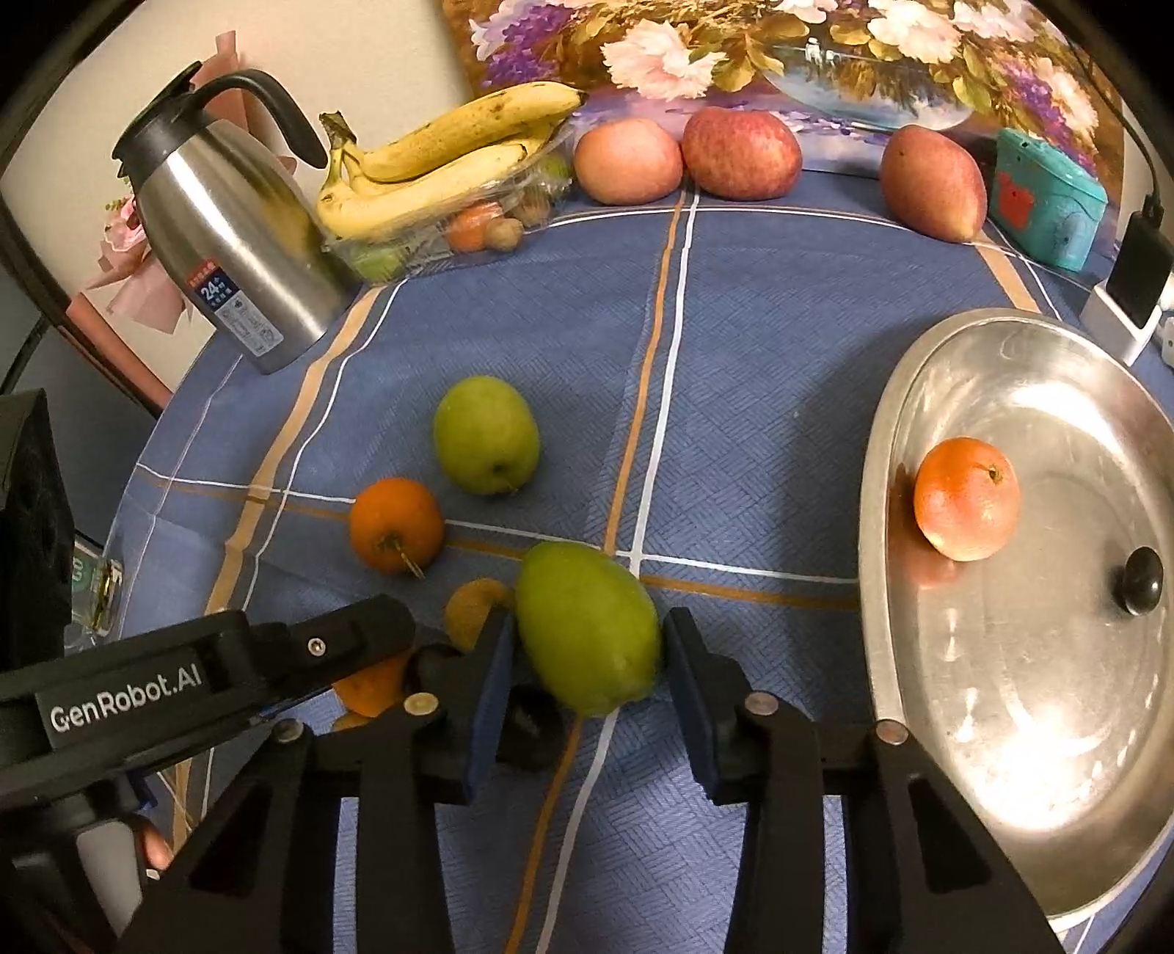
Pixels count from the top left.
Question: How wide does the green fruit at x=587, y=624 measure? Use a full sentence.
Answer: Side to side, the width of the green fruit at x=587, y=624 is about 36 millimetres.

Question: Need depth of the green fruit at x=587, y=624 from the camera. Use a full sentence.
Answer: The estimated depth of the green fruit at x=587, y=624 from the camera is 106 millimetres.

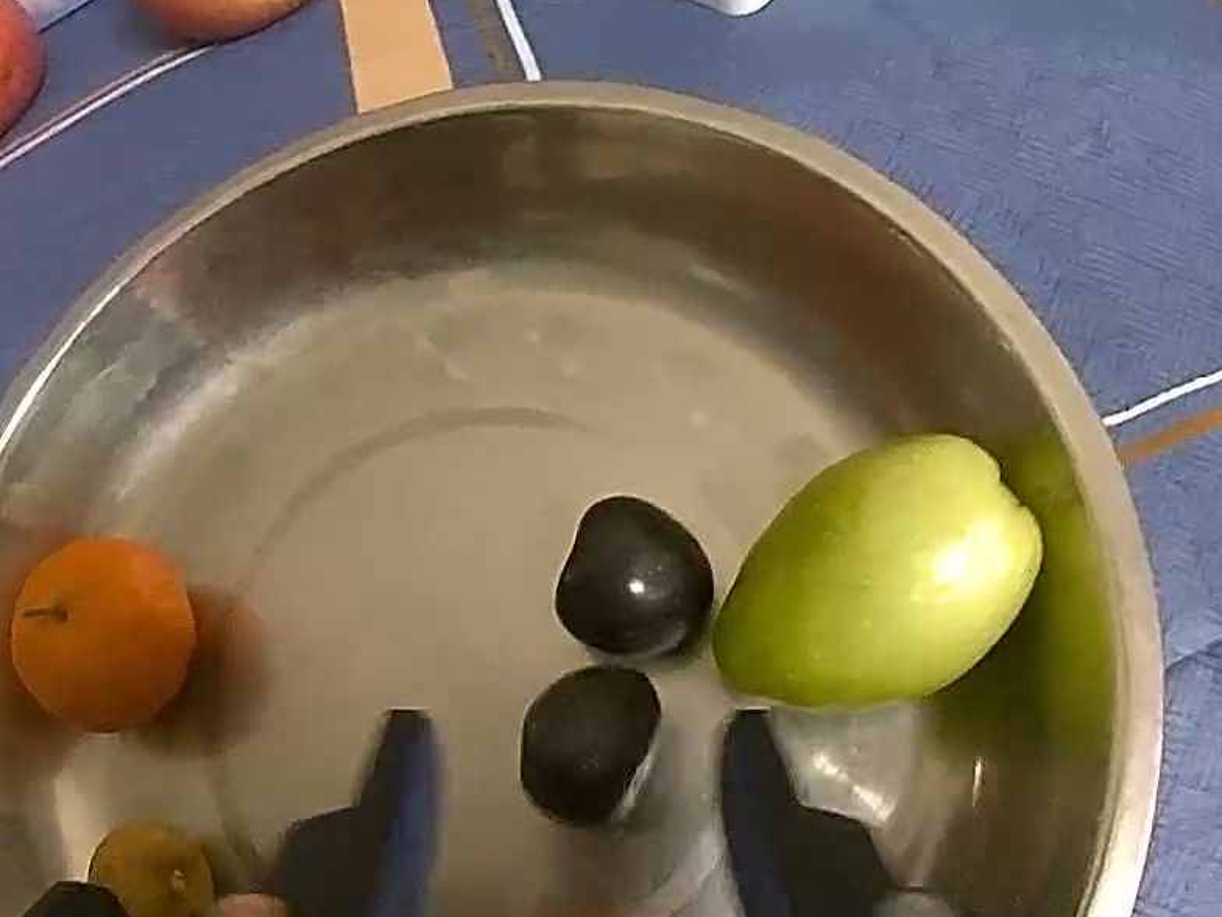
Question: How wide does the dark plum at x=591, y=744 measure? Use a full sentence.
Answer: Side to side, the width of the dark plum at x=591, y=744 is about 20 millimetres.

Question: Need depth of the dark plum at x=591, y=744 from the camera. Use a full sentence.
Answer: The estimated depth of the dark plum at x=591, y=744 from the camera is 146 millimetres.

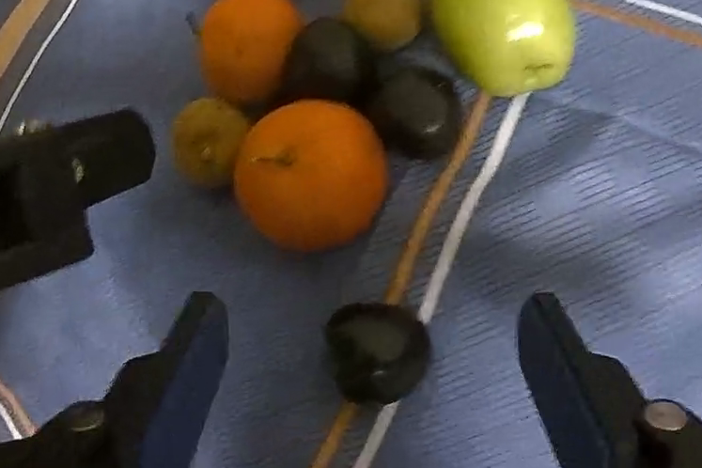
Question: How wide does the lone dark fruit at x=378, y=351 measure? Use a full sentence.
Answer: Side to side, the width of the lone dark fruit at x=378, y=351 is about 24 millimetres.

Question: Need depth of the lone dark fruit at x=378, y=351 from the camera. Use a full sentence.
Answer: The estimated depth of the lone dark fruit at x=378, y=351 from the camera is 129 millimetres.

